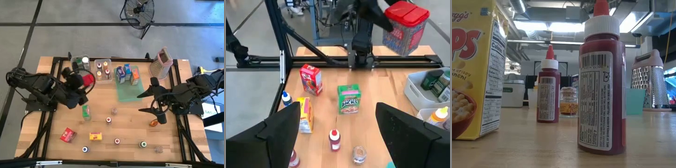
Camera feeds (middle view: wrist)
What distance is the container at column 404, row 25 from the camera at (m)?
0.271
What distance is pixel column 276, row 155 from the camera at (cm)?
6.5
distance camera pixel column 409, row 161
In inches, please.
3.0
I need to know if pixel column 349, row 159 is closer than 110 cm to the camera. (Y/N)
Y.
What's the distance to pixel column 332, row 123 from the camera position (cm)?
55.4
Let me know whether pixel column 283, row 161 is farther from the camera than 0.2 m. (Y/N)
N.
